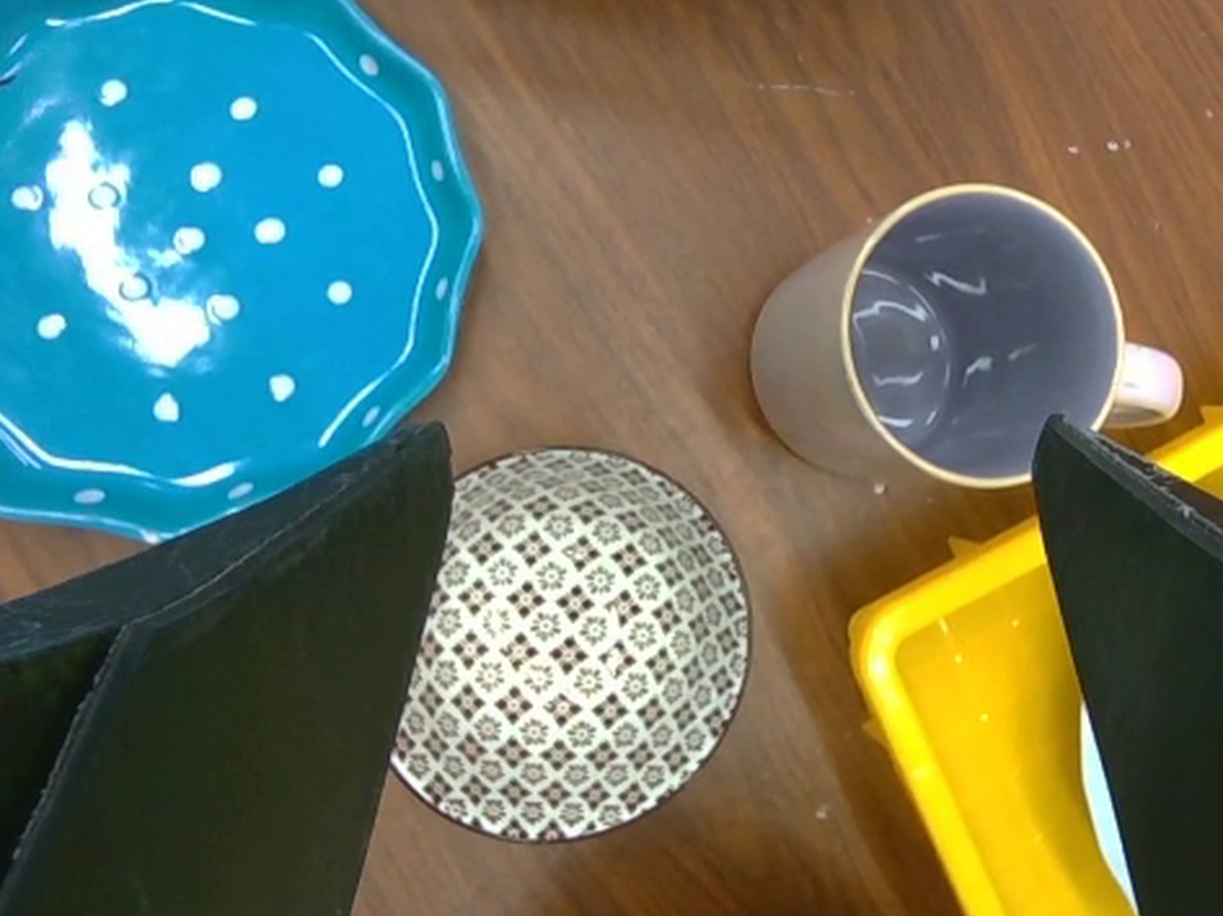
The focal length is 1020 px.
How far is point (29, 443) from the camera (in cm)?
32.3
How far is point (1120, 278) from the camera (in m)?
0.429
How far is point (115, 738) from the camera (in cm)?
7.2
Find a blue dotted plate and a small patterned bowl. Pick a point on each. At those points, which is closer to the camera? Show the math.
Blue dotted plate: at (171, 229), depth ≈ 34.1 cm
Small patterned bowl: at (567, 643), depth ≈ 30.6 cm
Compare the depths: 30.6 < 34.1
Closer: small patterned bowl
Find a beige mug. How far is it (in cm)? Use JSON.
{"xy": [950, 332], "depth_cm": 38.6}
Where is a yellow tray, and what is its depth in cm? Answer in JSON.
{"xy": [937, 650], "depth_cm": 38.8}
